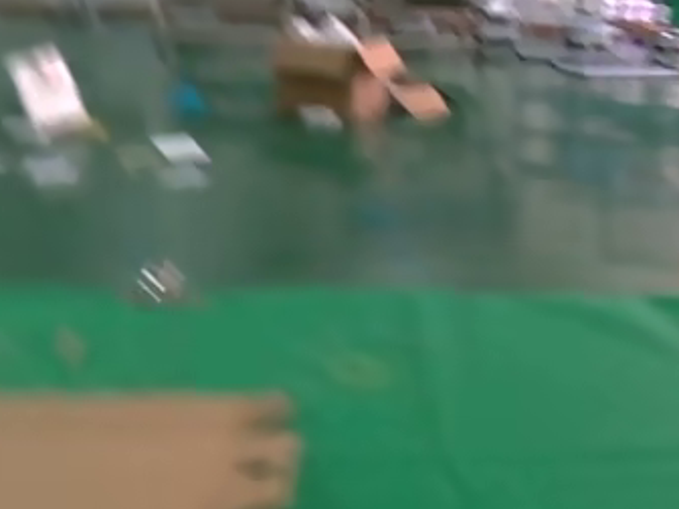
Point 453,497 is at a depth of 49.6 centimetres.
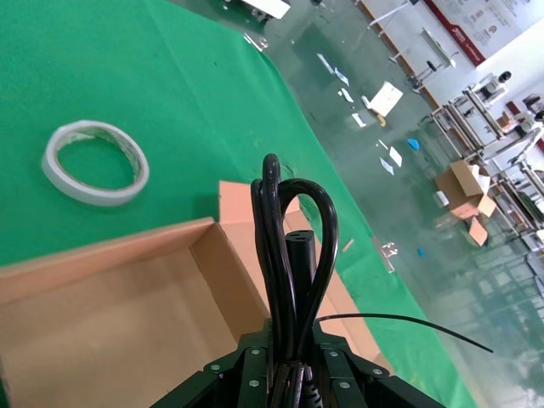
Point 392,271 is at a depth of 62.2 centimetres.
